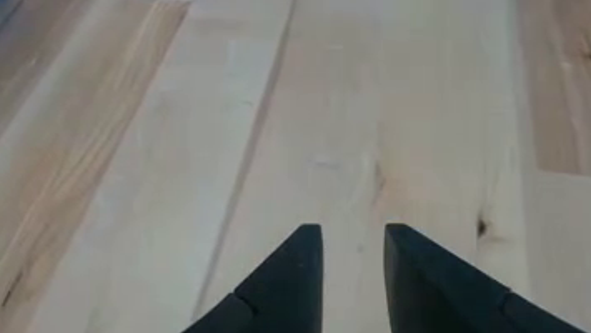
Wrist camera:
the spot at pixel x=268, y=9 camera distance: 23.8 centimeters
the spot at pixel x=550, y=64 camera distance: 20.9 centimeters
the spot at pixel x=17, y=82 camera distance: 21.6 centimeters
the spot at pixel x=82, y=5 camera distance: 24.6 centimeters
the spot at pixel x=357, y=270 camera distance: 15.9 centimeters
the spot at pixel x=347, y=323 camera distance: 14.9 centimeters
